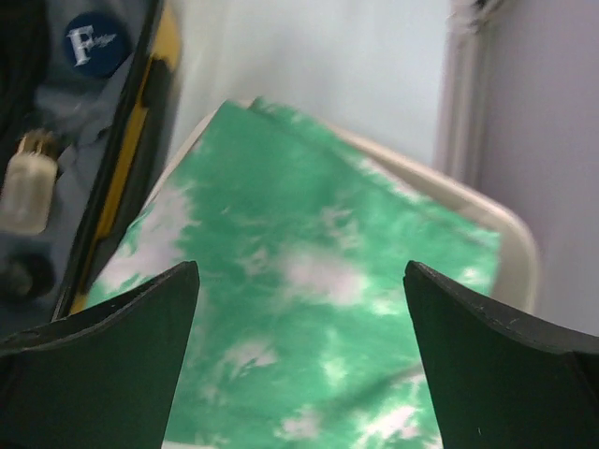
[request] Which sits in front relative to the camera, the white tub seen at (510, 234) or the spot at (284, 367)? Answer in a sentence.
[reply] I'd say the spot at (284, 367).
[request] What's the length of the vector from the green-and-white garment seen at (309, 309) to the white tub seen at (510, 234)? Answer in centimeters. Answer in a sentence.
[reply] The distance is about 21.3 centimeters.
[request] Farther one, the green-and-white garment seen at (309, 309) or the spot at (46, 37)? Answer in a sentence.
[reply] The more distant is the spot at (46, 37).
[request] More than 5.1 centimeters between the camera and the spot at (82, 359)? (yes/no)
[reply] Yes.
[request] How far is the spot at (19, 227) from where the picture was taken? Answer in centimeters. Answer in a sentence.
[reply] It's 33.8 centimeters away.
